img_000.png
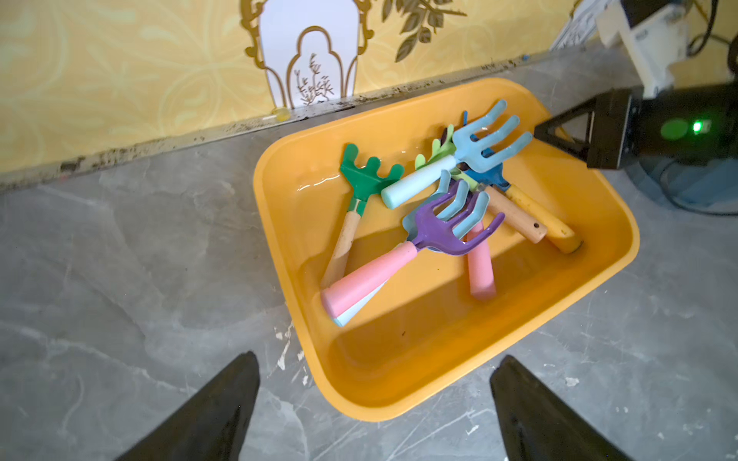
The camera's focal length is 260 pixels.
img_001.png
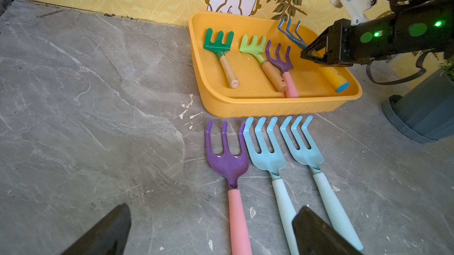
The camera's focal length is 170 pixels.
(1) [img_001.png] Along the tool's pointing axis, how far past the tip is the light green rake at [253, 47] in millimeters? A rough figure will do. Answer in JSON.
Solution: {"value_mm": 421}
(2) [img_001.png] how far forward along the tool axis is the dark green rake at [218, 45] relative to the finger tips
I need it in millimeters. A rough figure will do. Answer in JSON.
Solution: {"value_mm": 394}
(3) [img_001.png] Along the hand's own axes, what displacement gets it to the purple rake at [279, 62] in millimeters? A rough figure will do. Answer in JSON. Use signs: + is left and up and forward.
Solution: {"left_mm": -183, "up_mm": 6, "forward_mm": 398}
